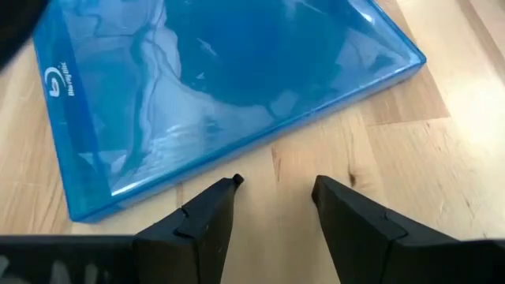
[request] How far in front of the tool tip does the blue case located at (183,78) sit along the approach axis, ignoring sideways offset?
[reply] 3cm
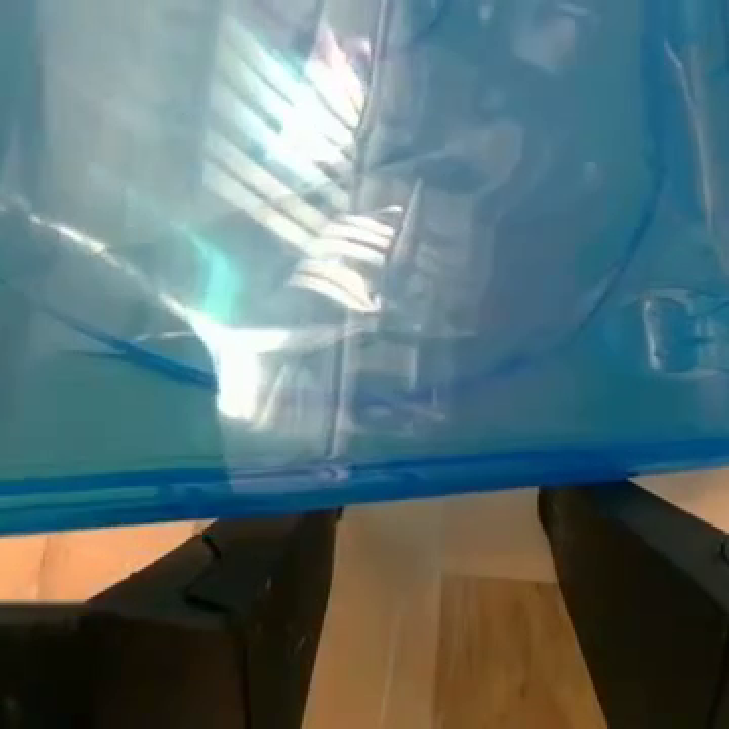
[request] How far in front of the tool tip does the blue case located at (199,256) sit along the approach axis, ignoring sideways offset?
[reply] 2cm
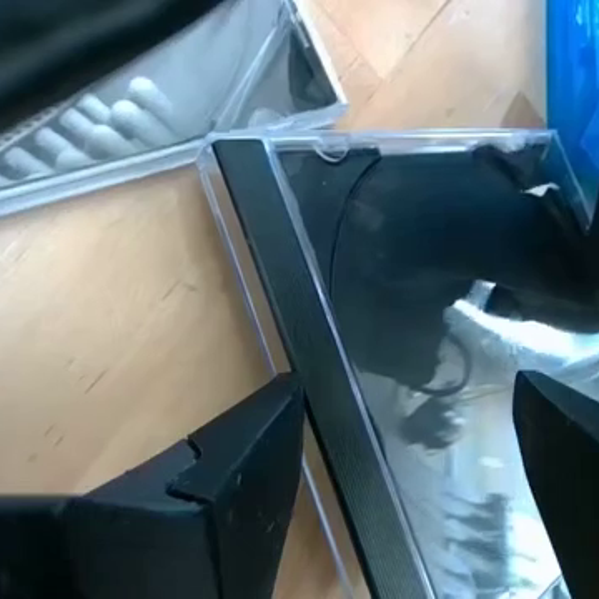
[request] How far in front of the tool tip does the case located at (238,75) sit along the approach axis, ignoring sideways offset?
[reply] 7cm
